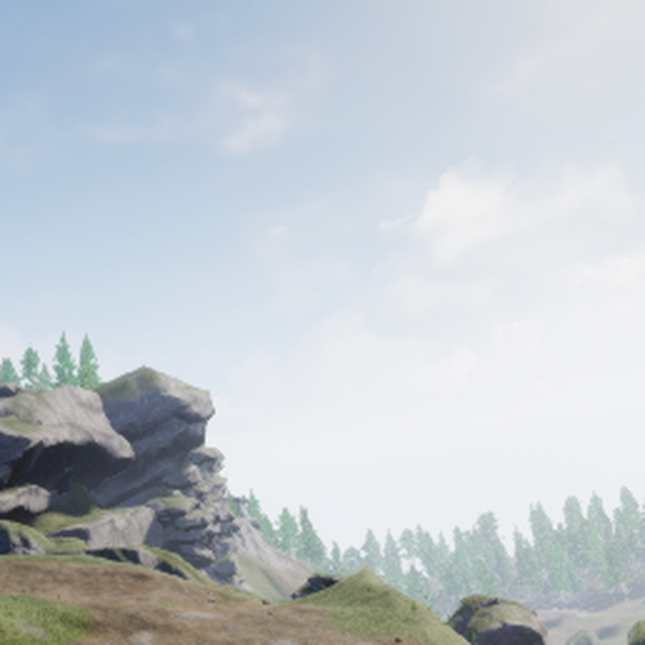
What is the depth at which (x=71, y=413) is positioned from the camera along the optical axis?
7883cm

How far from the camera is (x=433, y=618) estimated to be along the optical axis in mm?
32227

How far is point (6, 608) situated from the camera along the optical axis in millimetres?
30061

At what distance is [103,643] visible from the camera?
29971mm

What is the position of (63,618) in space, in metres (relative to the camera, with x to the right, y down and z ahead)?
(-10.04, 10.84, 31.62)

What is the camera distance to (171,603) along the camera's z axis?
112ft

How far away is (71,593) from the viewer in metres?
35.3

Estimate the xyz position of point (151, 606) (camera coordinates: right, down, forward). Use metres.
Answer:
(-7.08, 10.89, 33.44)

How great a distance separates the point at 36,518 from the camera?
73588 mm

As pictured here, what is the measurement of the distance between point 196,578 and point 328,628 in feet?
70.4

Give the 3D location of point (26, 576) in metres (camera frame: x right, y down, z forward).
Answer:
(-13.87, 11.21, 37.89)

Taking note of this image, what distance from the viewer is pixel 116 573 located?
38015 mm

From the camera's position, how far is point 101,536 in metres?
73.3
